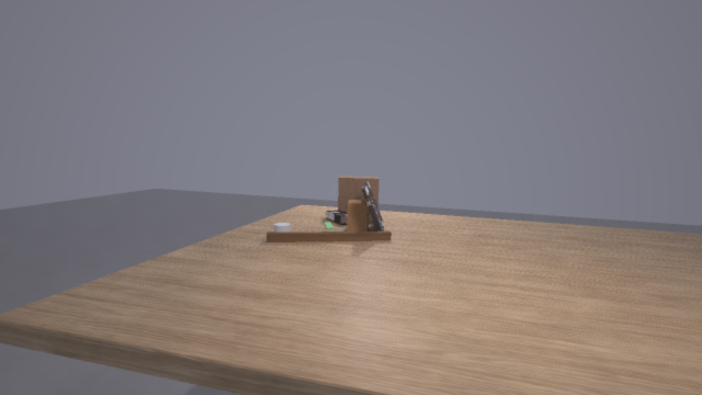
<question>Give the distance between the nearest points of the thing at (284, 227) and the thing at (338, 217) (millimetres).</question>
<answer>164</answer>
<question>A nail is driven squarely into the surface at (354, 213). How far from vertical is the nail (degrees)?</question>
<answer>90</answer>
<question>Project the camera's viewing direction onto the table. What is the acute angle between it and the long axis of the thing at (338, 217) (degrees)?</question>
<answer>30</answer>
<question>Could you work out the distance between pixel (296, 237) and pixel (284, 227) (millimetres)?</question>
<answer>64</answer>
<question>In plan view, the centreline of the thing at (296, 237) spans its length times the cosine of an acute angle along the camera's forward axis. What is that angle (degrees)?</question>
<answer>80</answer>
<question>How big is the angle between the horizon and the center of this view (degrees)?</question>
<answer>8</answer>
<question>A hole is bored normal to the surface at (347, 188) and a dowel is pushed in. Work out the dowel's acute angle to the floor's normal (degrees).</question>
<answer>90</answer>
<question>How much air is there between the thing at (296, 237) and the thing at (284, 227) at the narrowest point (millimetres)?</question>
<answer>40</answer>
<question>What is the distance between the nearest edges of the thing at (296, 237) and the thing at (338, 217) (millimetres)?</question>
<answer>157</answer>
